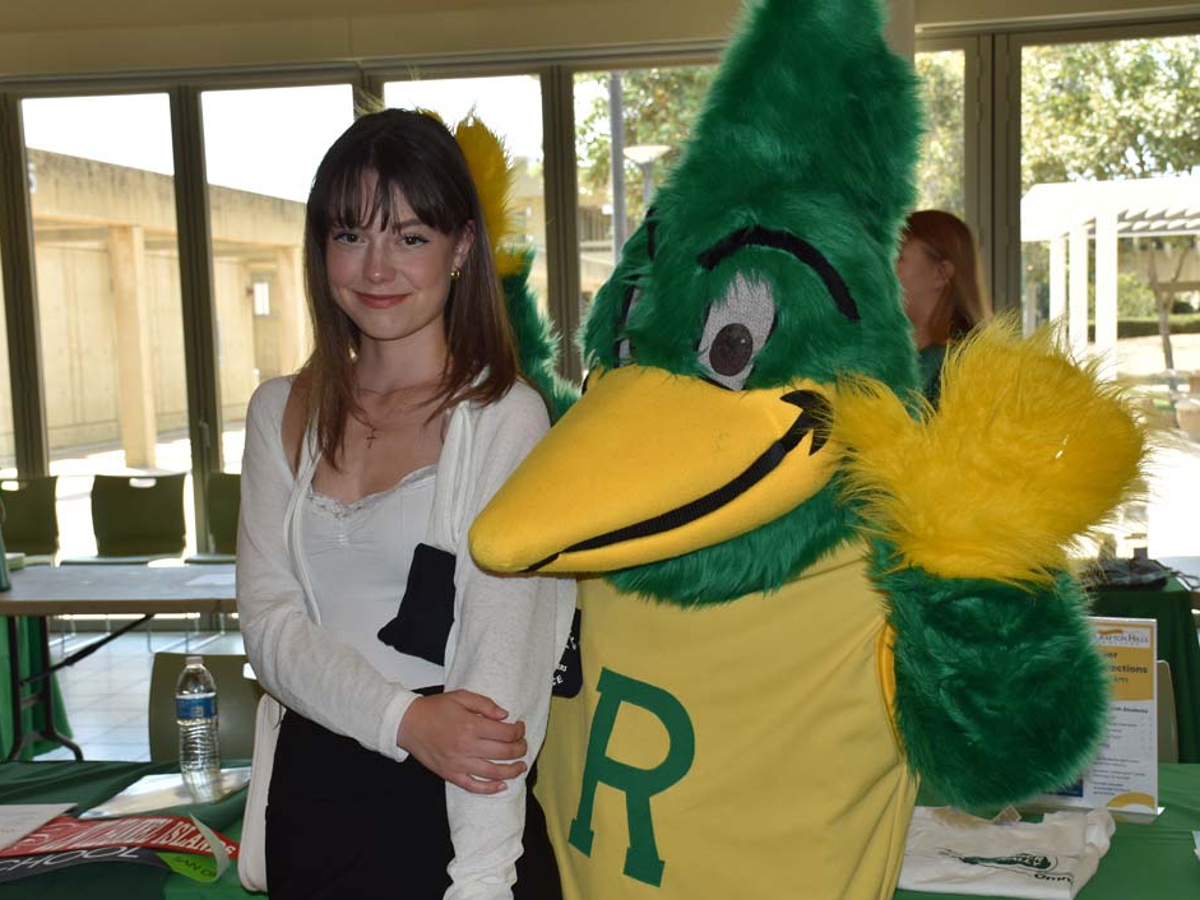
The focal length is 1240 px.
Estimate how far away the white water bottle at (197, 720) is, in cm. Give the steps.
Endpoints: (193, 656), (199, 802)
Real span ≈ 24.5 cm
Apparent span = √((199 - 193)² + (802 - 656)²) = 146 px
Depth = focal length × real span / apparent span = 1240 × 24.5 / 146 = 208.1 cm
